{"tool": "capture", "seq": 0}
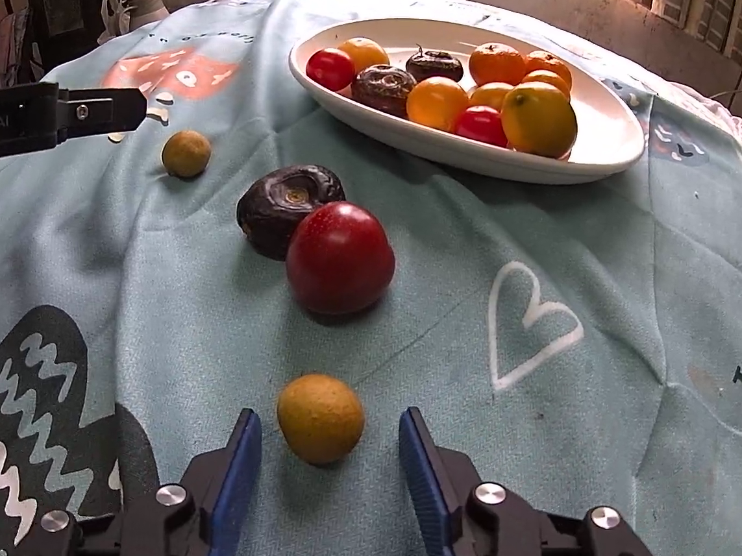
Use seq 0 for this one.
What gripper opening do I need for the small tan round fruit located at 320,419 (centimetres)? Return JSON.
{"value_cm": 2.4}

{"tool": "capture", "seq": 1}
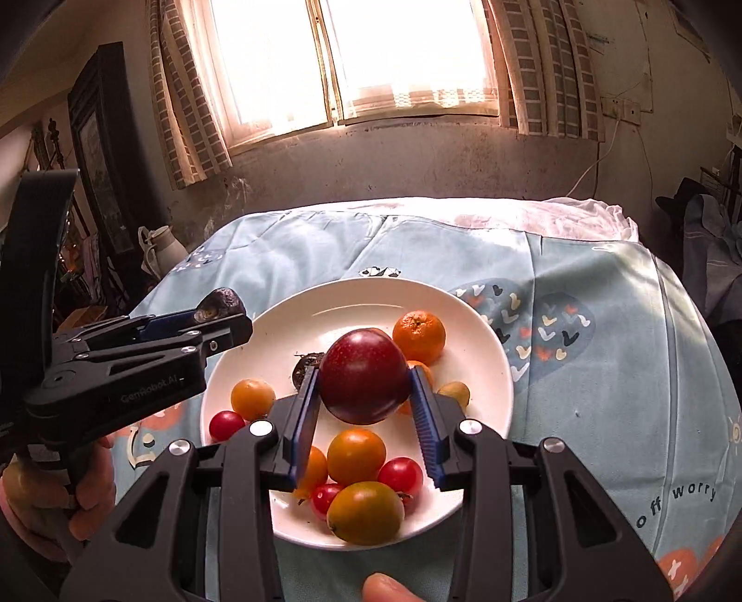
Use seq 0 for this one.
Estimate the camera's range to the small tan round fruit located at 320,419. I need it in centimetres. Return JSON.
{"value_cm": 10.8}

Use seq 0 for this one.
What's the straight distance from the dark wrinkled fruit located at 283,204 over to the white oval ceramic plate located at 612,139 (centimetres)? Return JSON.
{"value_cm": 23.6}

